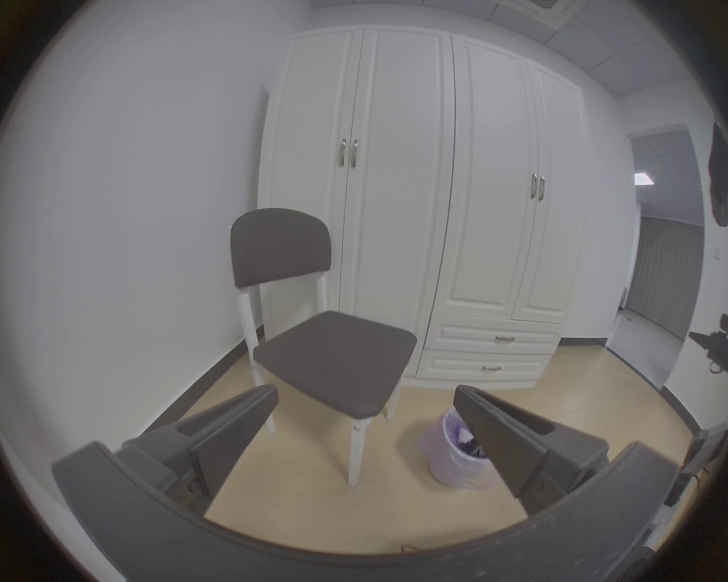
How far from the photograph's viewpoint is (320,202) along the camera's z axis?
0.731 m

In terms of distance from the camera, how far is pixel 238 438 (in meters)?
0.057

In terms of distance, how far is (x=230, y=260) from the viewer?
0.885 meters

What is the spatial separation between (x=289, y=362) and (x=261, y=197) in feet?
2.322

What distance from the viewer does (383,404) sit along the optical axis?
369mm

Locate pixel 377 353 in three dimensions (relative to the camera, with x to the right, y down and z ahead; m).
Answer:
(0.037, 0.167, 0.515)

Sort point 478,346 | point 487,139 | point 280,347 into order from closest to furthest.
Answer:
point 280,347 < point 487,139 < point 478,346

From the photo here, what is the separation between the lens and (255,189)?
961 millimetres

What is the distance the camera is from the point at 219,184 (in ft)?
2.334

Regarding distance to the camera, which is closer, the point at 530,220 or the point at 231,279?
the point at 530,220

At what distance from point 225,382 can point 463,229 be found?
1.321 m

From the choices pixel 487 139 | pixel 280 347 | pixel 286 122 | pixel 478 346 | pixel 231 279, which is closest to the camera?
pixel 280 347

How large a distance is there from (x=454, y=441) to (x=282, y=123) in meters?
1.373

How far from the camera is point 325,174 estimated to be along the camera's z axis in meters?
0.693

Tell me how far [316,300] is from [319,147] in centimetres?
63.7

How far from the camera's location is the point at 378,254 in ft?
2.528

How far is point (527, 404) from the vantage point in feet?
2.573

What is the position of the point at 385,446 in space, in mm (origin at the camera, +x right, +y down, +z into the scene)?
(83, 599, 636)

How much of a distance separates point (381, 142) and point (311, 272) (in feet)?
1.836

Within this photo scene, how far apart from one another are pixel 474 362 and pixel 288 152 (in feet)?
4.226

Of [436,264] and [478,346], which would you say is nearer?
[436,264]

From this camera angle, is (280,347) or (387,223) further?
(387,223)

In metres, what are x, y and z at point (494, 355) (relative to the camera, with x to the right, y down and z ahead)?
(0.659, 0.323, 0.848)
